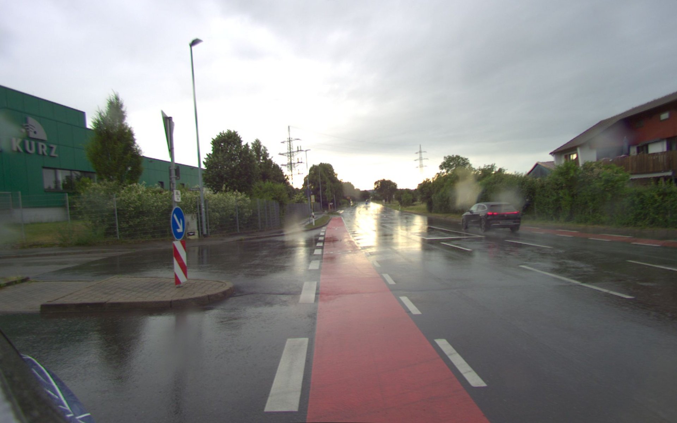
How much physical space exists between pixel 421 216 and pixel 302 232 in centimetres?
2804

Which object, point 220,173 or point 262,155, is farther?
point 262,155

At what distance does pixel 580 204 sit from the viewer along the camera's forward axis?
65.7 ft

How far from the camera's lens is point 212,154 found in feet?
92.1

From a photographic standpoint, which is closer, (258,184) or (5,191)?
(5,191)

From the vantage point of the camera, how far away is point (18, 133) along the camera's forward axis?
20812mm

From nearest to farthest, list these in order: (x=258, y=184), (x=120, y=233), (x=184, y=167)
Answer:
(x=120, y=233), (x=258, y=184), (x=184, y=167)

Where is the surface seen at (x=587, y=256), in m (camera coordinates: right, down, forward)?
(14.10, 2.47, 19.47)

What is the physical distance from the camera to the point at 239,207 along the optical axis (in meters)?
21.8

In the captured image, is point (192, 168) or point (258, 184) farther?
point (192, 168)

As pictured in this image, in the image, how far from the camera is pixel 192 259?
18.2 m

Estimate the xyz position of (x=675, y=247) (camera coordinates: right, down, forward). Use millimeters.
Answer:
(14859, 1572, 15297)

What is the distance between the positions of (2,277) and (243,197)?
17.6 meters

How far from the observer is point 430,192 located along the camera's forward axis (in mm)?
47425

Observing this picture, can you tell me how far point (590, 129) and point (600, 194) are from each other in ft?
63.7

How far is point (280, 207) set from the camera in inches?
1242

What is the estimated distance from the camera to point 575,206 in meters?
20.5

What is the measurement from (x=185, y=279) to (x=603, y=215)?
22.1m

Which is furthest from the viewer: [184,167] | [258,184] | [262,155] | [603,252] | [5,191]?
[184,167]

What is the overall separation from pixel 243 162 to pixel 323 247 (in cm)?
1491

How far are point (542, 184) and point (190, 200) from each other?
73.1 feet

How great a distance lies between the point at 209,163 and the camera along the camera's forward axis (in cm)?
2657

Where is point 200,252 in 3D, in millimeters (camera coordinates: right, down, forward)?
(-7038, 2179, 18657)
